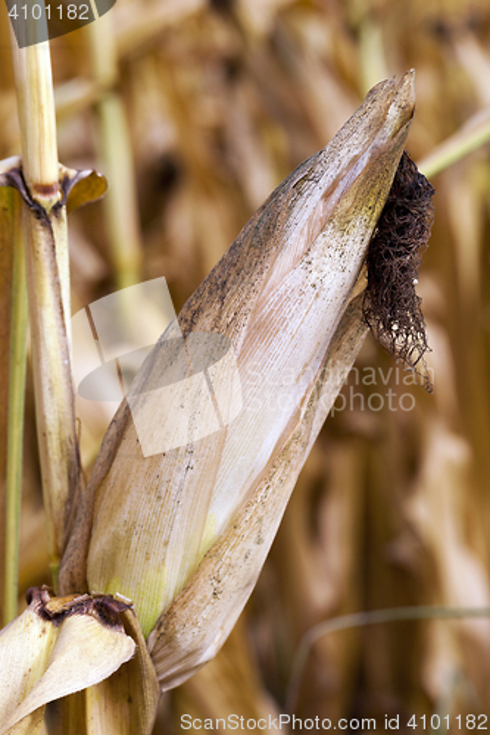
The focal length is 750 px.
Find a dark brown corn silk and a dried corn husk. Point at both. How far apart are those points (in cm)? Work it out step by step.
Dark brown corn silk: pixel (402, 269), depth ~ 26.9 cm
Dried corn husk: pixel (268, 434), depth ~ 26.4 cm
Gap across the image ~ 7.6 cm
Depth gap = 26.9 - 26.4 = 0.5 cm
Distance = sqrt(gap across the image**2 + depth gap**2) = sqrt(7.6**2 + 0.5**2) = 7.6 cm
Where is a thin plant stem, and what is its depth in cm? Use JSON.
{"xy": [46, 293], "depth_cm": 27.4}
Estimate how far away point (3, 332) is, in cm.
30.7
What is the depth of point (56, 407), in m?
0.282
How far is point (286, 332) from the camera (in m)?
0.257
